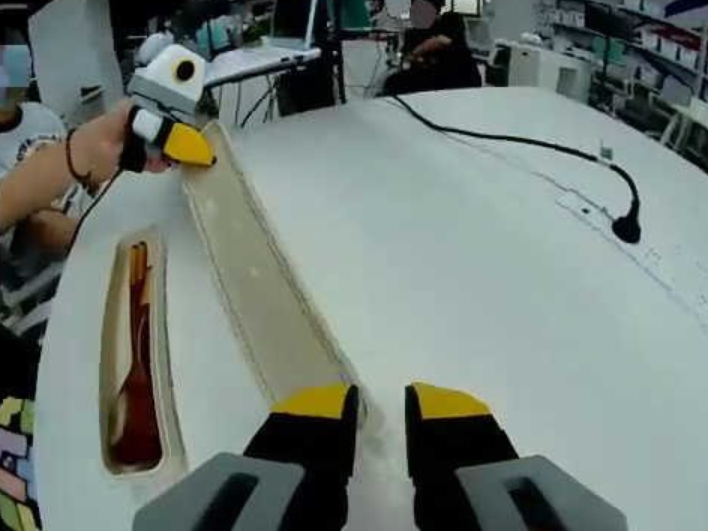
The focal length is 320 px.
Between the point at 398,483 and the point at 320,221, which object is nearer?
the point at 398,483

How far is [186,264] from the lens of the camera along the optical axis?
0.260m

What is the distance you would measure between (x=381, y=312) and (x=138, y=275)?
0.228m

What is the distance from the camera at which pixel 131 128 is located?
0.640 ft

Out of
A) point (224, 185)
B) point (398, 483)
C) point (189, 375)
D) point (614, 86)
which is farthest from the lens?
point (614, 86)

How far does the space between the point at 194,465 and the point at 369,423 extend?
10.6 centimetres

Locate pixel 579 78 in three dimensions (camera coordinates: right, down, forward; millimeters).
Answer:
(2500, -2078, 2404)

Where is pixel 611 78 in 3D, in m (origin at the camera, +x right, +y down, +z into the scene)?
(3.117, -2.263, 2.384)

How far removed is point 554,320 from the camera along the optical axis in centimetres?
18.9

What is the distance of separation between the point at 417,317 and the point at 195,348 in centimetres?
15.5

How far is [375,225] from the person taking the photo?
0.916 ft

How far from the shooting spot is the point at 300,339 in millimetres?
175

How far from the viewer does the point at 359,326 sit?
0.204m

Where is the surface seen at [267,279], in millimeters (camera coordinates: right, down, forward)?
(-54, 9, 194)

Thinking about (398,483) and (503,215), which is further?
(503,215)

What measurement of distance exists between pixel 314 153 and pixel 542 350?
1.167 feet

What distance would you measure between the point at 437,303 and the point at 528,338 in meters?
0.068

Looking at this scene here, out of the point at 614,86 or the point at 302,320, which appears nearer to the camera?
the point at 302,320

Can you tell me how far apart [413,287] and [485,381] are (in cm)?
8.6

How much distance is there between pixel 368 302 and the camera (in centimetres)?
21.8

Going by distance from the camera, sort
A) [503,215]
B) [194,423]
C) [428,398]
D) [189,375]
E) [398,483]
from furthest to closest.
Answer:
[503,215], [189,375], [194,423], [398,483], [428,398]

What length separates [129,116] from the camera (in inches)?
7.42

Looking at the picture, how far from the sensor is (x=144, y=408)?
0.158 m
